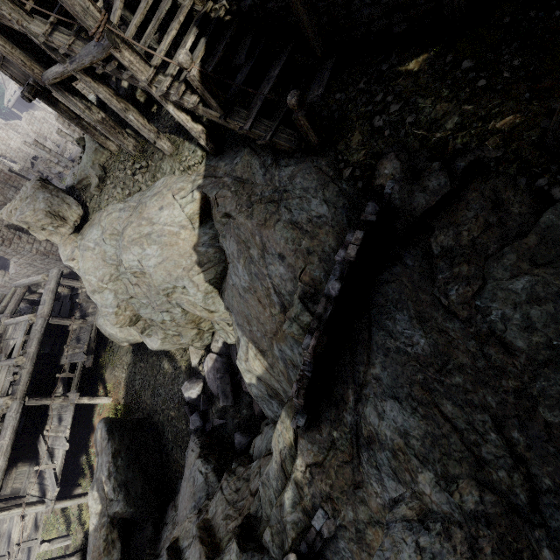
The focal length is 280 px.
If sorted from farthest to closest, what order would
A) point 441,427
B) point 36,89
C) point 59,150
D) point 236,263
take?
1. point 59,150
2. point 36,89
3. point 236,263
4. point 441,427

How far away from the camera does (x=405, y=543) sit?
10.2 feet

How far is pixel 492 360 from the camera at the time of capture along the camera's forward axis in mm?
3240

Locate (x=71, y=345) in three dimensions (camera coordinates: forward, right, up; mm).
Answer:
(15852, -11814, -3690)

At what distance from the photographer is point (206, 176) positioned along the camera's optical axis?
787 centimetres

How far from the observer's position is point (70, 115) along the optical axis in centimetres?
1040

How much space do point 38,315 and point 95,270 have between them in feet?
25.2

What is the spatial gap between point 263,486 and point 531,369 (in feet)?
14.3

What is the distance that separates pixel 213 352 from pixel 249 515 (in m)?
7.41

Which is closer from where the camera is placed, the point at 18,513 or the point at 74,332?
the point at 18,513

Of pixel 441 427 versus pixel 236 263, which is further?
pixel 236 263

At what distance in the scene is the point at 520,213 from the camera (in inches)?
141

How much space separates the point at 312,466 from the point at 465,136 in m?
5.35

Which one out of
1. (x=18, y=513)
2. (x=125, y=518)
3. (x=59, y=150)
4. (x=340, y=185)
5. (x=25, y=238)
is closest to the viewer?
(x=340, y=185)

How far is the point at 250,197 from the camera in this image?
21.1ft

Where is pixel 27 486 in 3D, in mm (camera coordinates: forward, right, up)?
(14391, -12974, -10591)

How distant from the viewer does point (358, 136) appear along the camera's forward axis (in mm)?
5270

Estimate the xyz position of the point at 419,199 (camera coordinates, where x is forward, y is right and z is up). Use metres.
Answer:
(4.14, 2.06, 1.18)

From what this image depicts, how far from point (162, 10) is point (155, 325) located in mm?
10293

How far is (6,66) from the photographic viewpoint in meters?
8.63

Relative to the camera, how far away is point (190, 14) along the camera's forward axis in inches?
251

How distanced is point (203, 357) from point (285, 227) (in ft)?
29.3

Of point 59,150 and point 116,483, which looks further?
point 59,150
